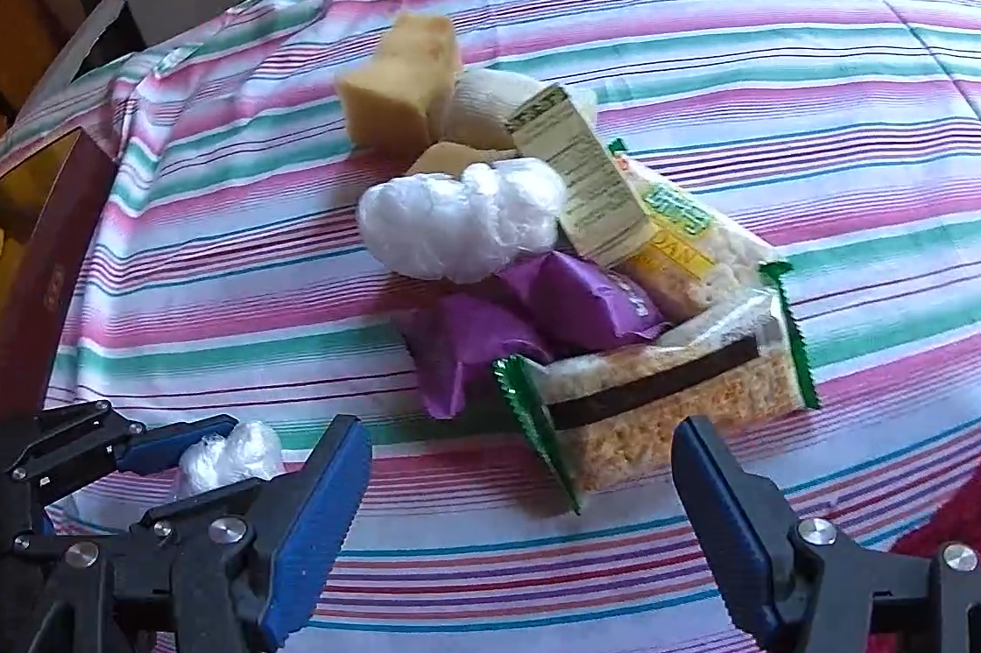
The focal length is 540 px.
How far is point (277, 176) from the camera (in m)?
0.310
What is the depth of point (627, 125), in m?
0.290
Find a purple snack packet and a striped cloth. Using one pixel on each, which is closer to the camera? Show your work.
Purple snack packet: pixel (461, 334), depth ≈ 19.4 cm
Striped cloth: pixel (957, 196), depth ≈ 23.1 cm
Depths: 19.4 < 23.1
Closer: purple snack packet
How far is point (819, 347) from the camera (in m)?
0.204
